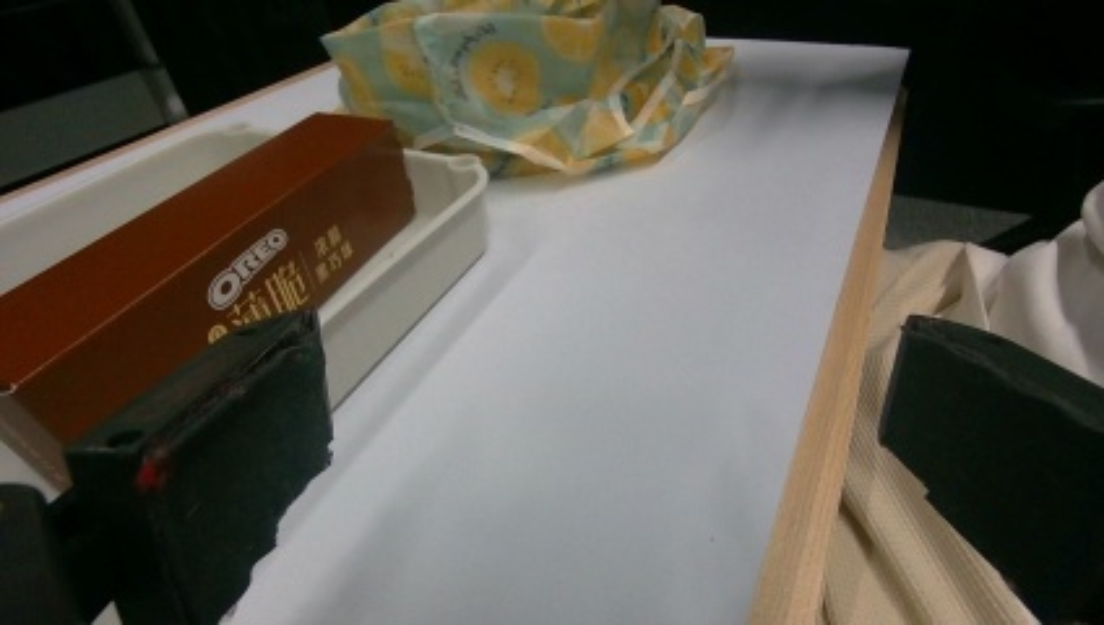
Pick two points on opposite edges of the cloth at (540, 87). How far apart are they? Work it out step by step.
True span ≈ 25.6 cm
Endpoints: (339, 87), (714, 87)
Apparent span = 714 - 339 = 375 px
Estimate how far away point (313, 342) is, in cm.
8.4
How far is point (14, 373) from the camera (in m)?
0.16
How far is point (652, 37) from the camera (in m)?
0.42
